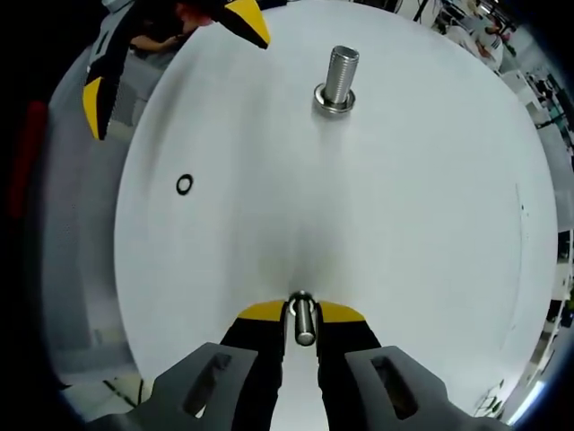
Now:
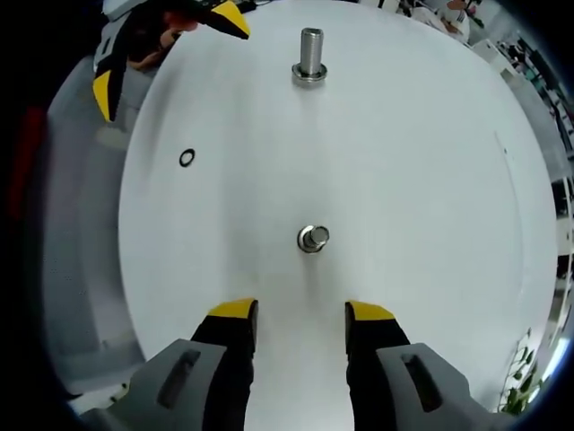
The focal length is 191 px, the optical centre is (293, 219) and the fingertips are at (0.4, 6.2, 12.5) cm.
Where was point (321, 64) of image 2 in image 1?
[350, 90]
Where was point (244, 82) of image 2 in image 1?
[258, 98]
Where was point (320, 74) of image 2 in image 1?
[346, 105]
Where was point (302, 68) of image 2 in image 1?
[327, 94]
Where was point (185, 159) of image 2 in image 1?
[182, 185]
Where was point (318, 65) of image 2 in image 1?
[347, 93]
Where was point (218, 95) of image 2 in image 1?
[226, 111]
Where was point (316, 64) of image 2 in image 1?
[344, 93]
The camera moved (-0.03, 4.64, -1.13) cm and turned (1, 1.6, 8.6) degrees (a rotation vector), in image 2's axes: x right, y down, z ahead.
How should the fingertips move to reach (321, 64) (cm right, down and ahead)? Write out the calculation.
Same point in image 1: (350, 90)
Lens distortion: too large to triangulate
Depth: about 15.3 cm
Right of the camera: about 3.0 cm
Down from the camera: about -16.7 cm
Offset = (right, down, depth) - fingertips = (3.0, -16.7, 15.3) - (0.4, 6.2, 12.5) = (2.6, -22.9, 2.8) cm
Is that point where the fingertips would close? no
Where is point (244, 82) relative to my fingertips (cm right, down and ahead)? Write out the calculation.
Same point in image 1: (258, 98)
Lens distortion: too large to triangulate
Depth: about 17.0 cm
Right of the camera: about -5.6 cm
Down from the camera: about -15.6 cm
Offset = (right, down, depth) - fingertips = (-5.6, -15.6, 17.0) - (0.4, 6.2, 12.5) = (-6.0, -21.8, 4.5) cm
Is that point where the fingertips would close? no
